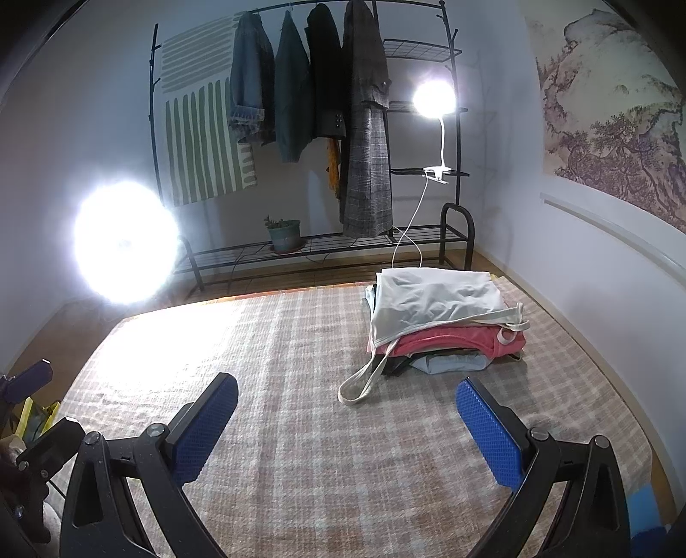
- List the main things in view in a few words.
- Clothes rack, hanging garments, folded clothes, lamps, potted plant, wall picture, gripper
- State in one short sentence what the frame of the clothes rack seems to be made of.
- The rack's frame seems to be made of dark metal.
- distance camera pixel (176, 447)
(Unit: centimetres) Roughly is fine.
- Roughly 6 cm.
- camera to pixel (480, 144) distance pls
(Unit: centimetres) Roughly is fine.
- 126 cm.
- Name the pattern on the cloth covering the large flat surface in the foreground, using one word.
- Plaid
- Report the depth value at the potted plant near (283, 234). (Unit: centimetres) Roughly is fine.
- 111 cm.
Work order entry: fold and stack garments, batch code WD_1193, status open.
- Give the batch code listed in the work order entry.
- WD_1193
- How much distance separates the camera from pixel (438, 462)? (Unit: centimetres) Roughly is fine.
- Somewhere near 26 cm.
